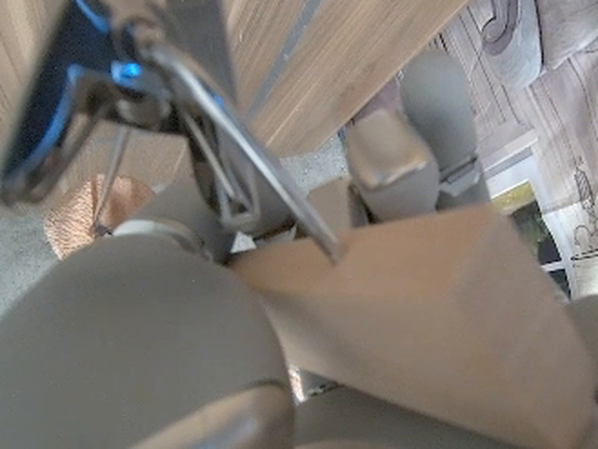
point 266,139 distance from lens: 30.7 inches
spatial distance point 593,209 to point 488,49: 10.0 inches
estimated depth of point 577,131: 19.4 inches
